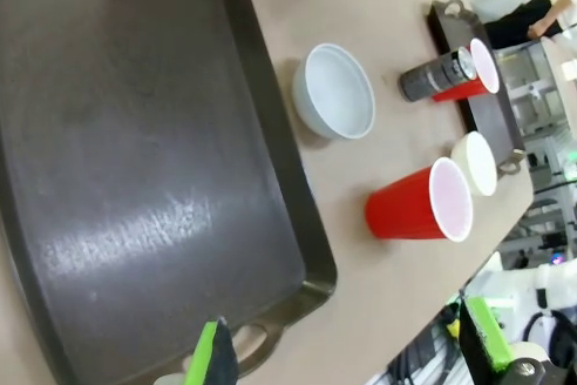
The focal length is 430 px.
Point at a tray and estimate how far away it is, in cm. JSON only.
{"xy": [155, 198], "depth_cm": 34.0}
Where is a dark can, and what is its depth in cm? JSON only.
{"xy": [452, 69], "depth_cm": 59.9}
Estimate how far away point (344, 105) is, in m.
0.519
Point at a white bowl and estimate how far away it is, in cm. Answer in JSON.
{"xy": [332, 90], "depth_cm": 51.3}
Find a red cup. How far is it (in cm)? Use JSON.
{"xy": [426, 204], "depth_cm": 45.9}
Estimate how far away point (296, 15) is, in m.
0.532
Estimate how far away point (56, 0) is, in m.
0.300
